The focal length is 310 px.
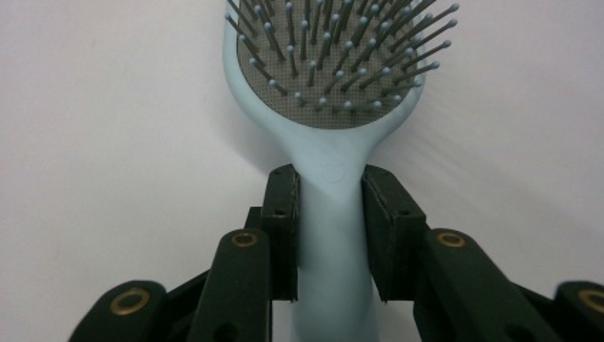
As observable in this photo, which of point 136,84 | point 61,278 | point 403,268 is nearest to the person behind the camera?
point 403,268

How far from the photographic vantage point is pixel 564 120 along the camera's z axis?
0.17 metres

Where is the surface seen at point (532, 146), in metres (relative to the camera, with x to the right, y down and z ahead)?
(0.126, -0.013, 0.168)

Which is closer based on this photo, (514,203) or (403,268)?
(403,268)

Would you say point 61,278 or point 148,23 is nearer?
point 61,278

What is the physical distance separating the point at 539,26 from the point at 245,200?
199 millimetres

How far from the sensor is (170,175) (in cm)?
16.4

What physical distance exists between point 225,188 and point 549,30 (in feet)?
0.69

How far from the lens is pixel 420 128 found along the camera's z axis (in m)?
0.17

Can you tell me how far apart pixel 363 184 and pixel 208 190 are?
3.85 inches

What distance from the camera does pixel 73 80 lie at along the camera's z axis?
17.2 centimetres

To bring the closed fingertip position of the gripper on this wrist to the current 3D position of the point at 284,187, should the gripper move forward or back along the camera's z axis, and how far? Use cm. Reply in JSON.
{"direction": "back", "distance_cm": 2.6}

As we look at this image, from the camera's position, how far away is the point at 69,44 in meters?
0.18

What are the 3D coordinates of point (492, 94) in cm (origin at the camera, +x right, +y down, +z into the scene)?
(10.8, -4.3, 17.4)

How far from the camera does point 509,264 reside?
0.16 metres

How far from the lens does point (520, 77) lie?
17.6 centimetres

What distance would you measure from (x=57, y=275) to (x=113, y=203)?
0.04 meters

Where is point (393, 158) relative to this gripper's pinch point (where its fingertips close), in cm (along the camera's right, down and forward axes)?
(4.1, -1.3, 5.4)

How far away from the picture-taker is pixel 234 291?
0.174ft

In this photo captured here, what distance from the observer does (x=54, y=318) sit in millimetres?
148

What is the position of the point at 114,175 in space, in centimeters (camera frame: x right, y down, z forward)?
(-9.9, 0.3, 16.3)

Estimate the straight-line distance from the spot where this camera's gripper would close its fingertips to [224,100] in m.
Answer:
0.09

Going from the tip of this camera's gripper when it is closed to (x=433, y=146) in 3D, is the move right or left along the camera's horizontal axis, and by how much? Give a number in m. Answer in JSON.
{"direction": "right", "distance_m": 0.063}

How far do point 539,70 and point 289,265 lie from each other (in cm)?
19.1

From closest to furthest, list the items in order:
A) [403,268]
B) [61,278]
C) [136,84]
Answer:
1. [403,268]
2. [61,278]
3. [136,84]

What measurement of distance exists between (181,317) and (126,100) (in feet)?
0.49
